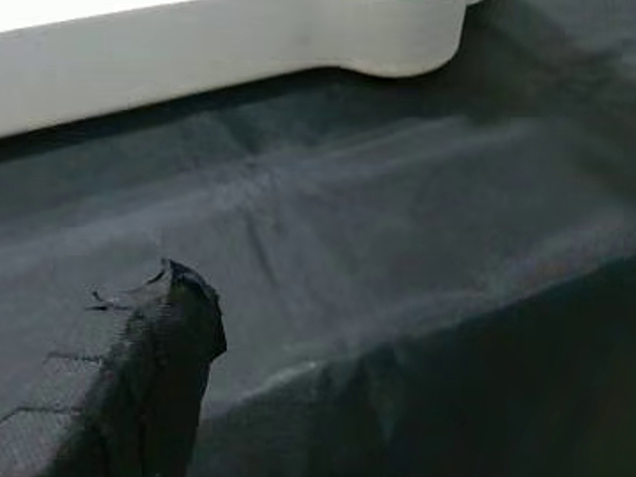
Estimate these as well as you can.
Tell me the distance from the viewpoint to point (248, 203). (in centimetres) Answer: 23.8
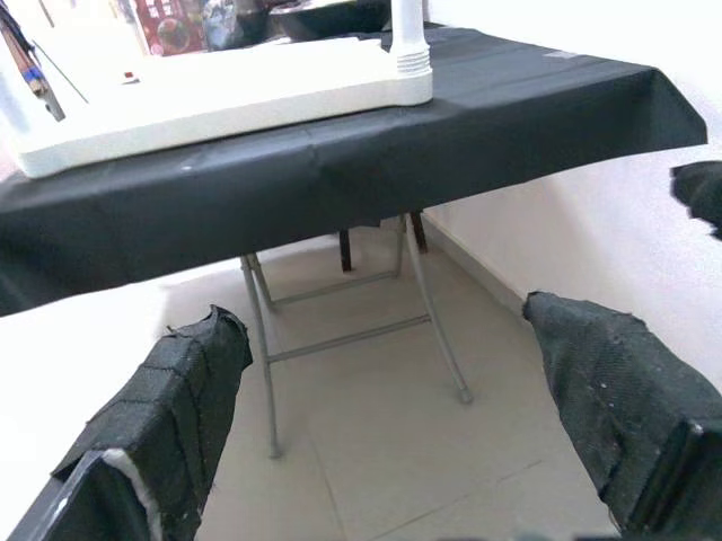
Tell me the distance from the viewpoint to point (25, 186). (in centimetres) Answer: 50.8
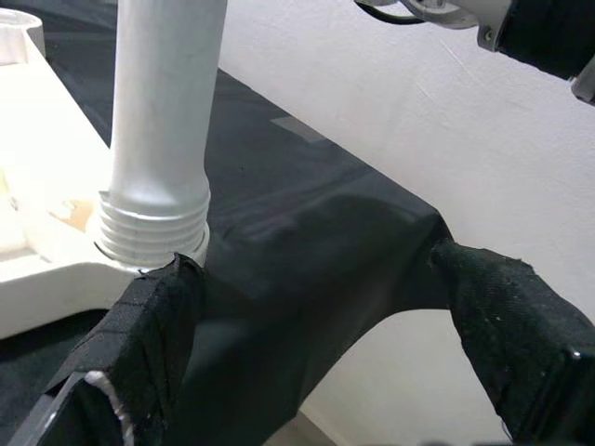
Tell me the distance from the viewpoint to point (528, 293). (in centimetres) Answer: 7.3
